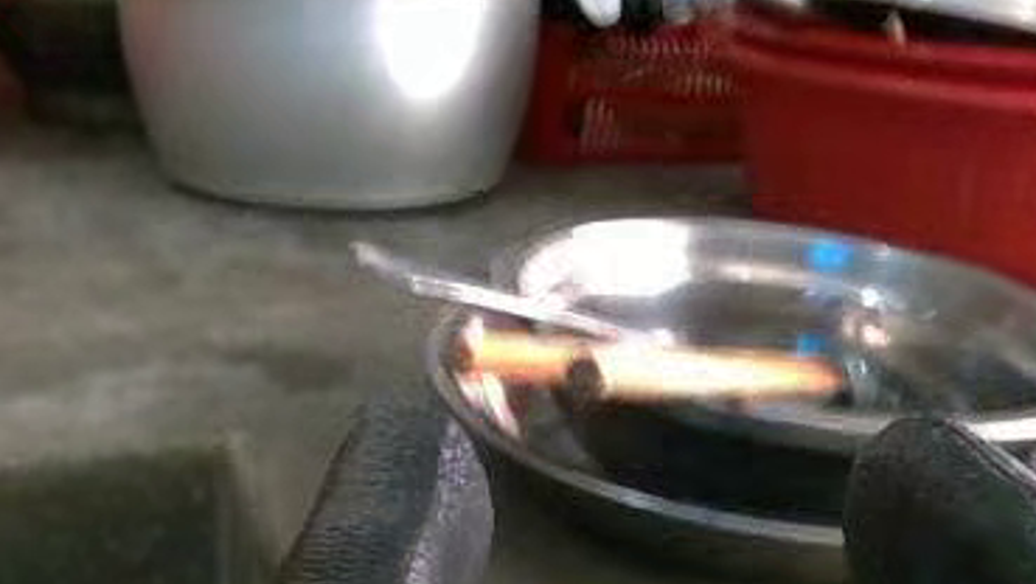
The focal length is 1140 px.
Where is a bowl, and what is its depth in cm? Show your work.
Location: (321, 71)
Edges: (125, 52), (529, 78)
Apparent size = sqrt((529 - 125)**2 + (78 - 52)**2) = 405 px
Physical size ~ 19.2 cm
Depth = focal length * physical size / apparent size = 1140 * 19.2 / 405 = 54.0 cm
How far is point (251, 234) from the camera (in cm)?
50.4
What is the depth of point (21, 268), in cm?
43.2
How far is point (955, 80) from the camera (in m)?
0.465
